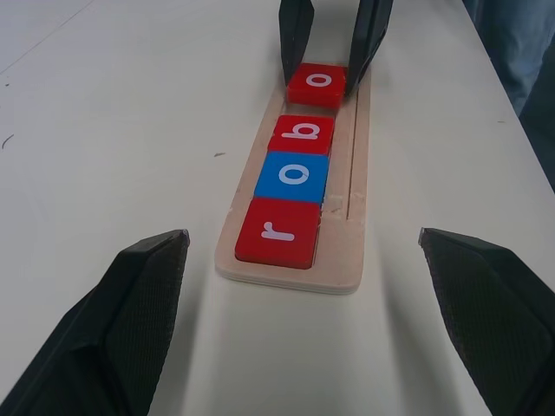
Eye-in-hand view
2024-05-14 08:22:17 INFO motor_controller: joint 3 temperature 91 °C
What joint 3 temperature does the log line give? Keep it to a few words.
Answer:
91 °C
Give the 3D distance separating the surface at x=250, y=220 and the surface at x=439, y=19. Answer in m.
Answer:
Looks like 0.243 m.
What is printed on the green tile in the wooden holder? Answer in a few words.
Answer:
No green tile; they're red and blue.
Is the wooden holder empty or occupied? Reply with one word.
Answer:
Occupied
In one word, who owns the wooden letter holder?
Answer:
Unknown
